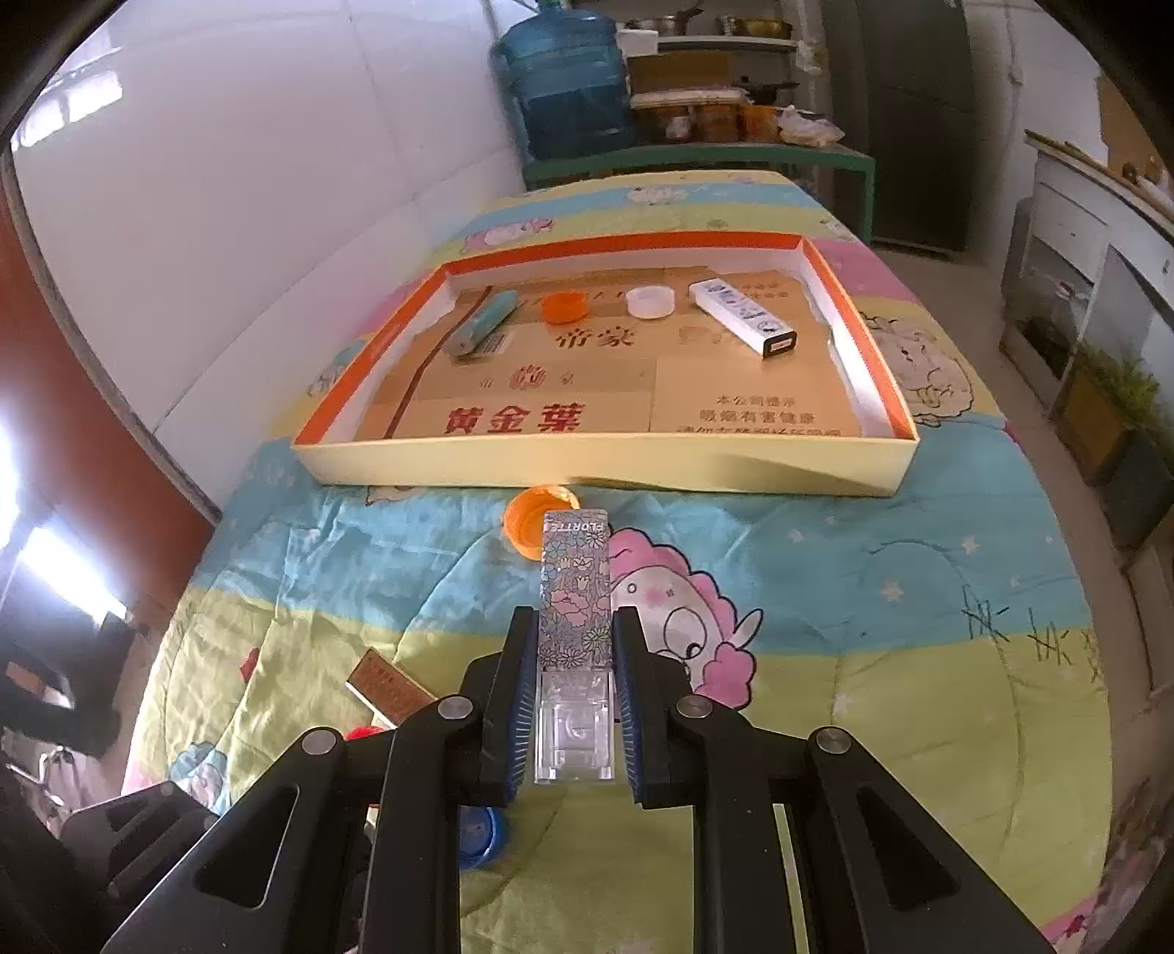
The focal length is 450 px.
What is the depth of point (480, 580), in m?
0.177
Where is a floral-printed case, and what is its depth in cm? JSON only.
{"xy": [574, 588], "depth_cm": 12.7}
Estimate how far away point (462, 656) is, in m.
0.157
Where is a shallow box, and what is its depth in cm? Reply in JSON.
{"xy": [610, 459], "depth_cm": 17.6}
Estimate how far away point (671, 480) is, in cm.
17.8
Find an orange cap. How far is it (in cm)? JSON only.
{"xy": [525, 525], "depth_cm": 18.1}
